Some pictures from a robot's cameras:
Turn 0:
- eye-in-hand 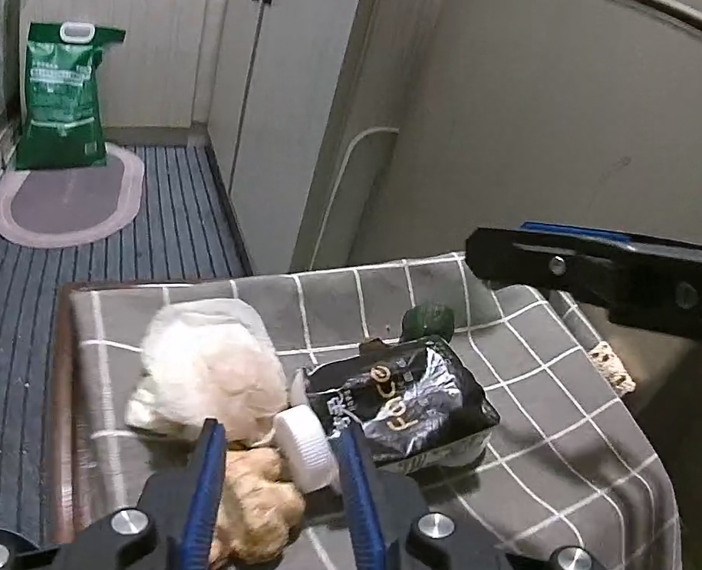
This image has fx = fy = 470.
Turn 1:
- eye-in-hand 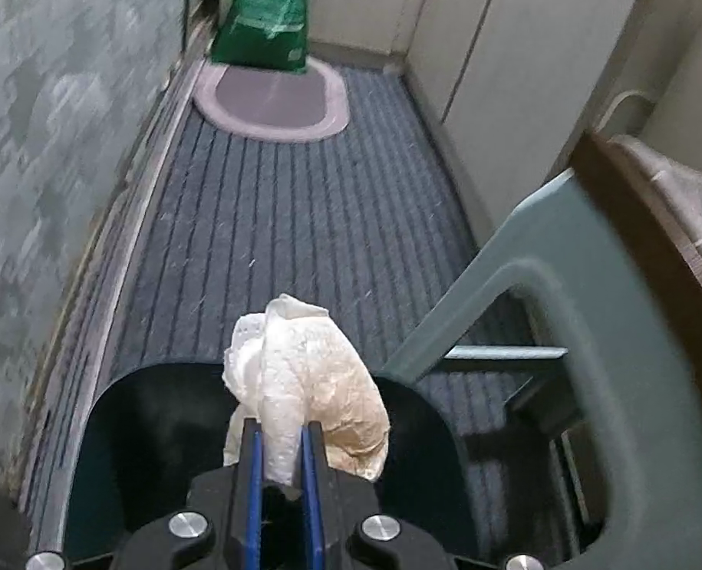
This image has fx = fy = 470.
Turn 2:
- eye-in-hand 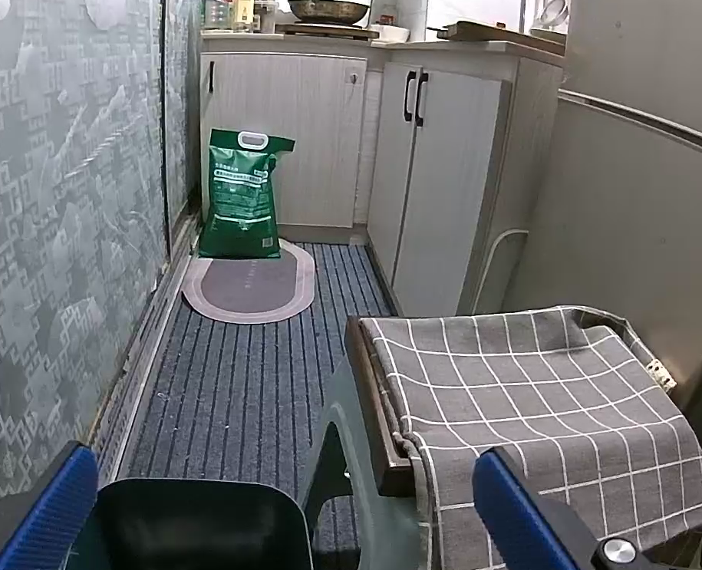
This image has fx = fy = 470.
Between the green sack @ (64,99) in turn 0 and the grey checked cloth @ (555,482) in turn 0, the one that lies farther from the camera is the green sack.
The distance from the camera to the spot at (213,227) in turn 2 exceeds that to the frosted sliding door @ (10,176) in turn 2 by 108.5 cm.
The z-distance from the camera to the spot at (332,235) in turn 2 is 170.0 cm.
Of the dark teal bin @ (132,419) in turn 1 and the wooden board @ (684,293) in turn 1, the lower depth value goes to the wooden board.
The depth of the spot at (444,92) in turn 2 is 91.7 cm.
